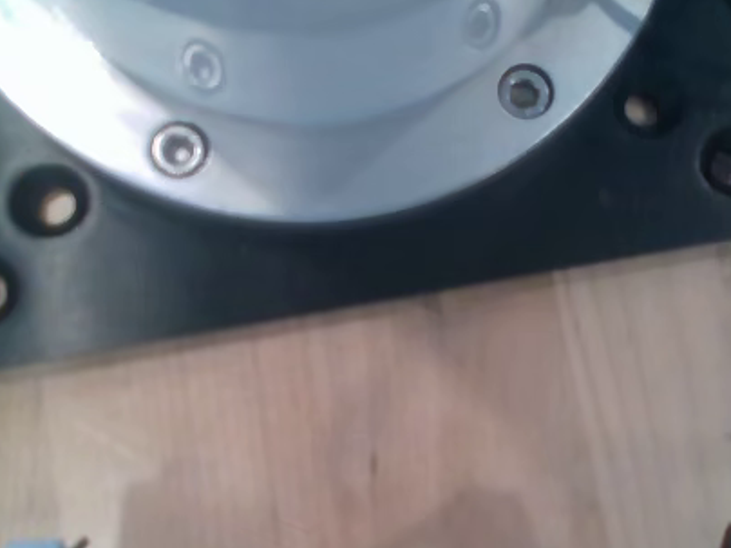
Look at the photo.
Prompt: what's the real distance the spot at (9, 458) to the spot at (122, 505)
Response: 1.9 cm.

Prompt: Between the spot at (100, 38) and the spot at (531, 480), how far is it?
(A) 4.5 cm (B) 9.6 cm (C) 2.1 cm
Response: B

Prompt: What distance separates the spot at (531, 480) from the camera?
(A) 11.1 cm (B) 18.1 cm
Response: B

